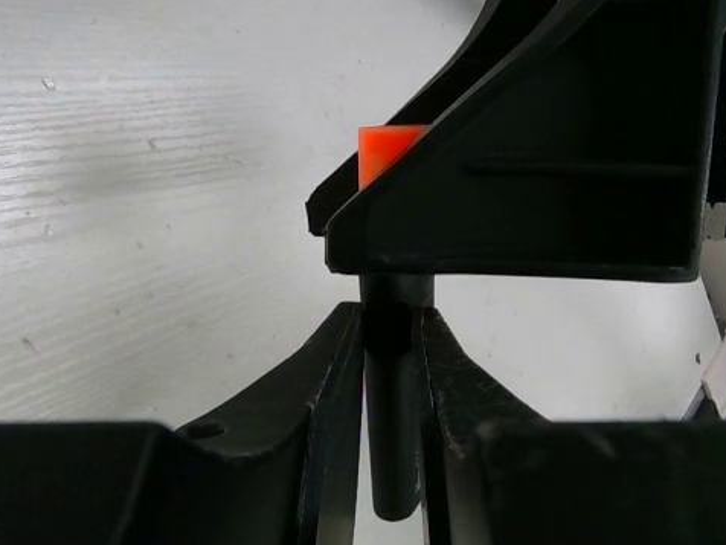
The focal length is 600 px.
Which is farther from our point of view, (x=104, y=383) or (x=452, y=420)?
(x=104, y=383)

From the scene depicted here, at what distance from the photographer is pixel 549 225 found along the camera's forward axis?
12.6 cm

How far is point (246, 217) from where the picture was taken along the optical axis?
0.270 m

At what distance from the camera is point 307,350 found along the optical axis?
0.111 metres

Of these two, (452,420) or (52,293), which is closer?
(452,420)

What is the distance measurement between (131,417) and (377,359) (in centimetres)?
11.7

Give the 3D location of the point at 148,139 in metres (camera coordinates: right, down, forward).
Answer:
(-0.086, -0.054, 0.246)

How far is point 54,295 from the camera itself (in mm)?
212

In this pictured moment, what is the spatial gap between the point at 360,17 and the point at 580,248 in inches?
10.76

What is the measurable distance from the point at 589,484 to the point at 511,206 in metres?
0.101

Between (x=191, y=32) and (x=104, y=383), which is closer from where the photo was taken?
(x=104, y=383)

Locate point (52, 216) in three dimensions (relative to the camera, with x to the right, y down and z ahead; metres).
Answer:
(-0.108, -0.020, 0.216)

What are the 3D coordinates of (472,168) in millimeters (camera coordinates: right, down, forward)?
(23, -22, 126)

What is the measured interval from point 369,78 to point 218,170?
12.5cm

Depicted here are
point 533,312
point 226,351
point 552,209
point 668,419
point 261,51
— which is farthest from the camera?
point 668,419

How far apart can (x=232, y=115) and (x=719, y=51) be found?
0.693 ft

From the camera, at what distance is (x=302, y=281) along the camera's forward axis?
284 mm

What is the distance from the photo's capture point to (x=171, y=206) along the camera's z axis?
0.810ft

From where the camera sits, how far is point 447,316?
34.9 centimetres

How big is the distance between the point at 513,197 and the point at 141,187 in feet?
0.543

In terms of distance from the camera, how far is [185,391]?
0.774 feet

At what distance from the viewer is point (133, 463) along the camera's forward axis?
3.5cm

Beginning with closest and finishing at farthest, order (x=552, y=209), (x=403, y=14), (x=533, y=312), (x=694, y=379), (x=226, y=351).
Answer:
(x=552, y=209), (x=226, y=351), (x=403, y=14), (x=533, y=312), (x=694, y=379)
